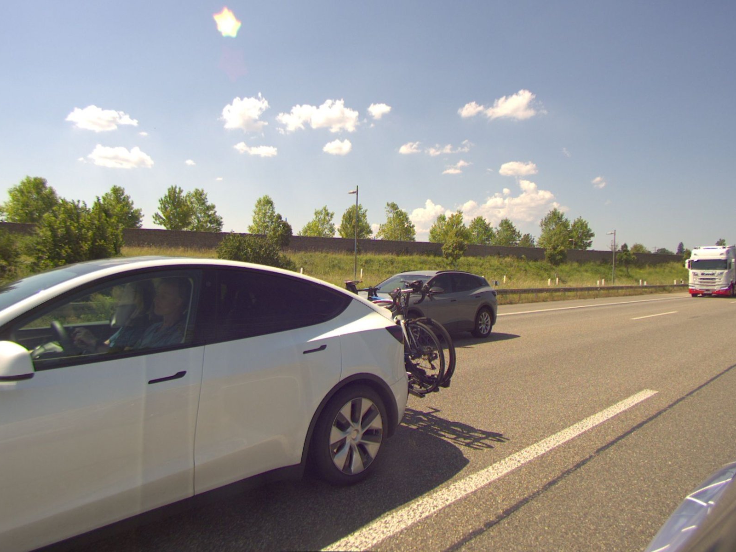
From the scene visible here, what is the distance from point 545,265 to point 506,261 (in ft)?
25.8

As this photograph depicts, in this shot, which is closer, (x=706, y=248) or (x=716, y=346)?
(x=716, y=346)

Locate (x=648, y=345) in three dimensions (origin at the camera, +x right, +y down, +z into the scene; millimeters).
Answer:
(6014, 1431, 10355)

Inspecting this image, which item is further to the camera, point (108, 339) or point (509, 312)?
point (509, 312)

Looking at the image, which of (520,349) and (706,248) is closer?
(520,349)

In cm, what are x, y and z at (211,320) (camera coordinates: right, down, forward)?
(-115, 31, 328)

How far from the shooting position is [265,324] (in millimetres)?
4120

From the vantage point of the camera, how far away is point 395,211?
64.7 m

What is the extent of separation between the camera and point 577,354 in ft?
29.2

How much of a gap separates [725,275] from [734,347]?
1241 inches

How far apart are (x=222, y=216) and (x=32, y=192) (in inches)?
957

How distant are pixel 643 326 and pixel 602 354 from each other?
246 inches

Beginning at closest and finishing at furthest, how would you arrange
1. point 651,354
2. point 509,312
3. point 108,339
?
point 108,339 < point 651,354 < point 509,312

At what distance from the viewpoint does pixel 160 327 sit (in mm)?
3867

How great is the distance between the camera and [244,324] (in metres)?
4.47

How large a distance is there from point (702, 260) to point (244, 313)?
141 feet

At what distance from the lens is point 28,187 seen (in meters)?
49.3

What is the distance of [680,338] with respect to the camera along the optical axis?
11.6 m

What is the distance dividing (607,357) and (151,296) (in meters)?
8.45

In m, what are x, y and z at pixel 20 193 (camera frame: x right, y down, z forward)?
(-39.10, -8.94, 48.44)

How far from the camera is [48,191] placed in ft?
162

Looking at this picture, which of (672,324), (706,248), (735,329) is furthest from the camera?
(706,248)

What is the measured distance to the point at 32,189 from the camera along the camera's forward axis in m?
49.3
